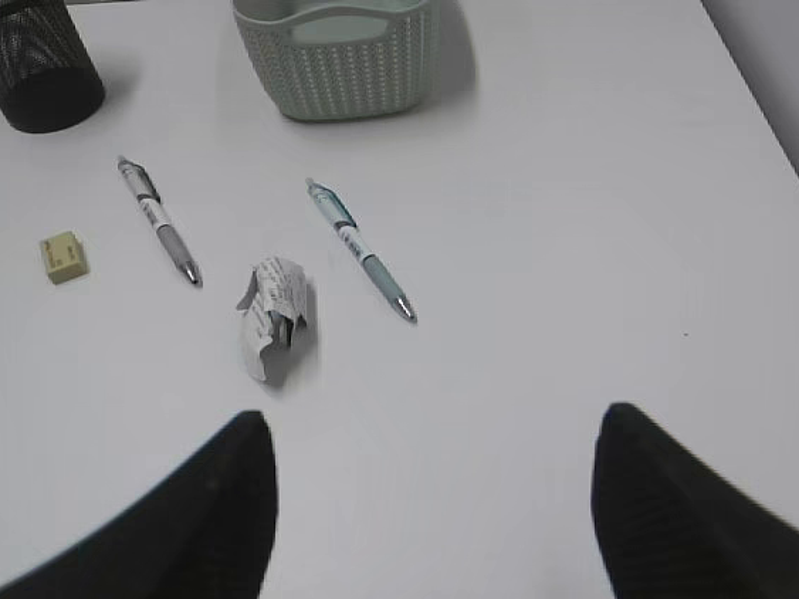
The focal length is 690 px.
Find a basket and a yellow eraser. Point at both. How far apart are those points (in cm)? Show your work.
Basket: pixel (354, 57), depth: about 48.5 cm
Yellow eraser: pixel (64, 256), depth: about 44.6 cm
Difference in the image plane: about 22.8 cm
Depth difference = 48.5 - 44.6 = 3.9 cm
Straight-line distance = sqrt(difference in the image plane^2 + depth difference^2) = sqrt(22.8^2 + 3.9^2) = 23.1 cm
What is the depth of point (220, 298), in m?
0.434
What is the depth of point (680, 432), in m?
0.370
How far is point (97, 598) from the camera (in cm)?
6.8
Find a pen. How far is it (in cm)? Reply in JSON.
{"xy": [325, 199], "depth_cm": 47.8}
